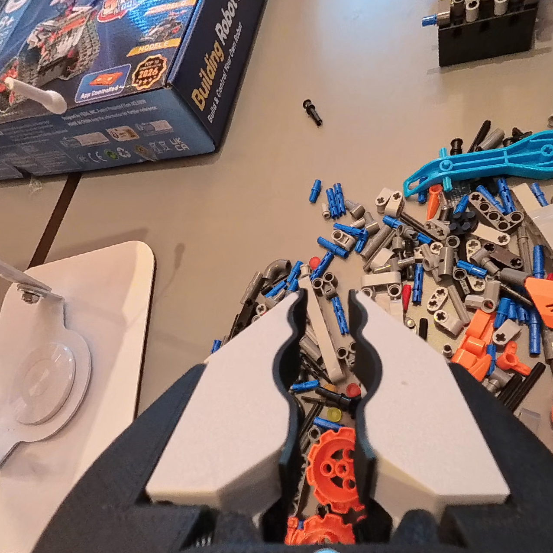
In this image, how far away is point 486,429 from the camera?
0.212 ft

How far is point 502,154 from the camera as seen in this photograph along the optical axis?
7.69 inches

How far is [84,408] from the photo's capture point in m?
0.263

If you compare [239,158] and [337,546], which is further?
[239,158]

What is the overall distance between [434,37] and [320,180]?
14.1 cm

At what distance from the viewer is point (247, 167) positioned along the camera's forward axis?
30.2cm

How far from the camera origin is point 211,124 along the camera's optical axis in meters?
0.314

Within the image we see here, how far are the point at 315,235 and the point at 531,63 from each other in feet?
0.580

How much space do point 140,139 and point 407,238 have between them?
0.799 ft

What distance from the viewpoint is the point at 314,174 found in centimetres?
26.8

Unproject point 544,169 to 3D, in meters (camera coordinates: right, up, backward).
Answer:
(0.147, 0.058, -0.181)

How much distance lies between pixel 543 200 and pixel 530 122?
60 millimetres

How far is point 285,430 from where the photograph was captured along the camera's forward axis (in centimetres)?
7.1

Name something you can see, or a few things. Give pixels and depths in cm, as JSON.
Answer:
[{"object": "blue kit box", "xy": [94, 50], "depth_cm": 34.7}, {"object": "loose black pin", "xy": [313, 111], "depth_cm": 28.7}, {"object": "light grey beam", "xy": [318, 321], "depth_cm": 20.5}]

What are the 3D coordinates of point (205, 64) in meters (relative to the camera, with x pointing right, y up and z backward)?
(-0.049, 0.158, -0.309)

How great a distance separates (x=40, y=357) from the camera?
0.963 ft

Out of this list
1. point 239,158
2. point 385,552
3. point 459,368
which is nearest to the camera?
point 385,552

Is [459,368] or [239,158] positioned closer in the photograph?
[459,368]
